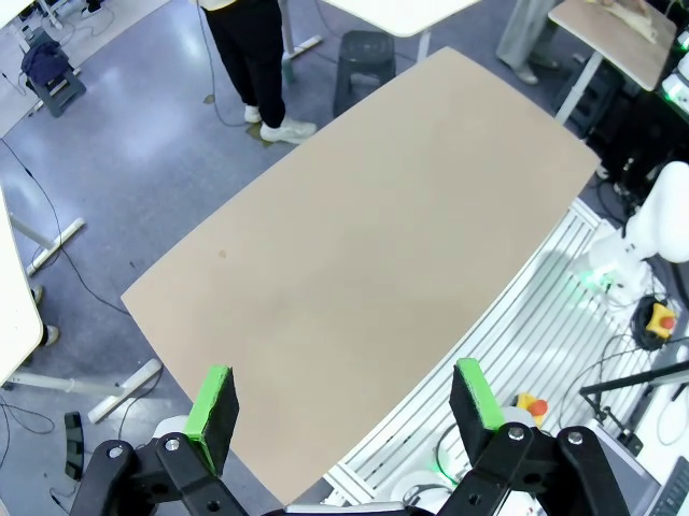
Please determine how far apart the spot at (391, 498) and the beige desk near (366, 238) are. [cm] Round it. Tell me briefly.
Somewhere around 60 cm.
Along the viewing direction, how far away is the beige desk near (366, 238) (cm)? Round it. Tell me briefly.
Close to 86 cm.
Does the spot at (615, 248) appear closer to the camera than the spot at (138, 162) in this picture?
yes
